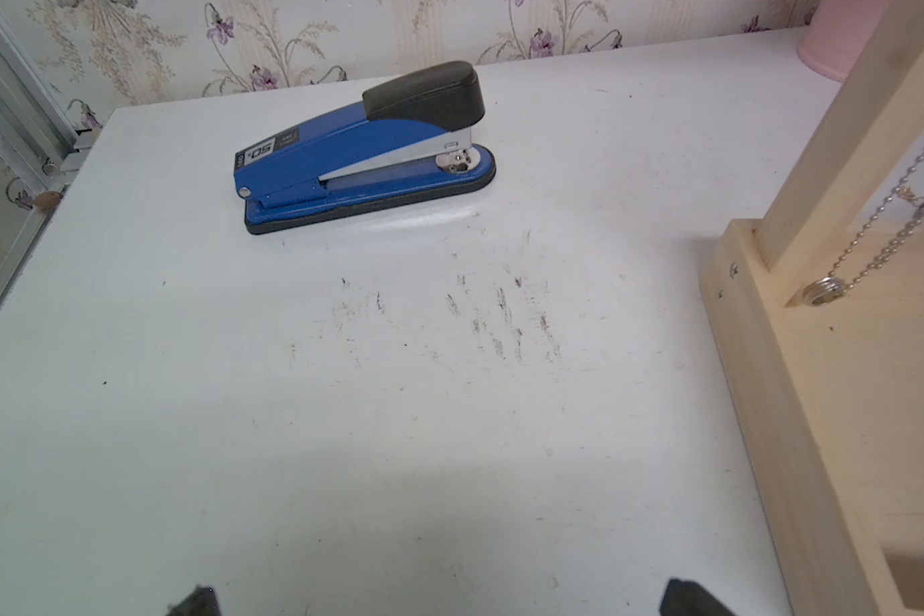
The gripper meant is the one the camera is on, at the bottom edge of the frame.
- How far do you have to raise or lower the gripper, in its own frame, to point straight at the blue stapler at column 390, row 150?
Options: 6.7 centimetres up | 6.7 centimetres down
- 6.7 centimetres up
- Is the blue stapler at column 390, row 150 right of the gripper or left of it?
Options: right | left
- left
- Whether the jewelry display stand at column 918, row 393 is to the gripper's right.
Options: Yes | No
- Yes
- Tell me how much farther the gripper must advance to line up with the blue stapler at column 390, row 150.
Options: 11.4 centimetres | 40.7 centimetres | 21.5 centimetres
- 21.5 centimetres
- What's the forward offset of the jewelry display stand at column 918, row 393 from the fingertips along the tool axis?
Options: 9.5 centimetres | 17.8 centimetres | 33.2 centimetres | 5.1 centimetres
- 9.5 centimetres
